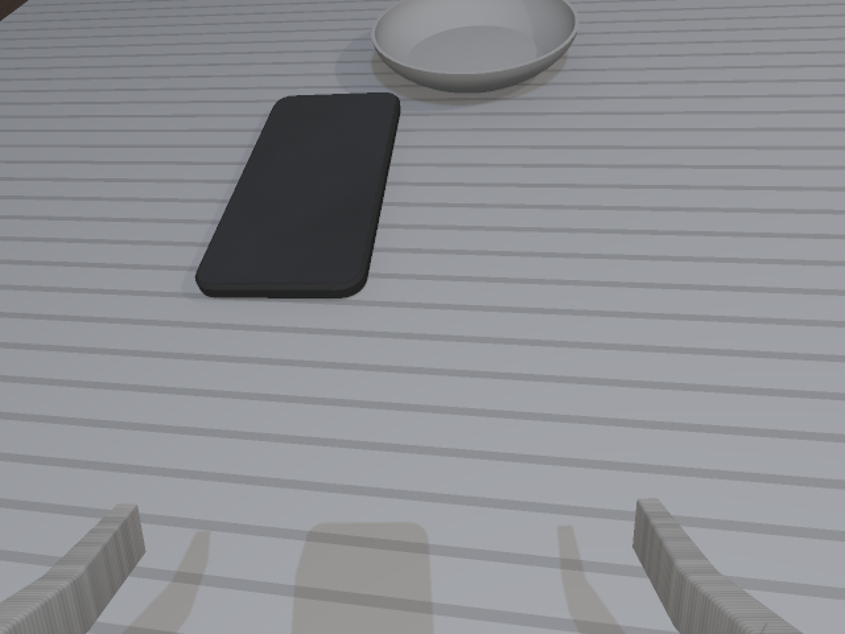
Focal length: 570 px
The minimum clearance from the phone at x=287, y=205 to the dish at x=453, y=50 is 0.4 inches.
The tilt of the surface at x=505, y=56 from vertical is 90°.
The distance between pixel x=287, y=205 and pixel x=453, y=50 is 6.7 inches.
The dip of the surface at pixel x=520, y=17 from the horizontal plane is 39°.
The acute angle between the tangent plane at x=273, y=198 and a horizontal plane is 0°.
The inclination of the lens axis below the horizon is 50°.
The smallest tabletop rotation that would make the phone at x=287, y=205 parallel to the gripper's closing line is 85°.
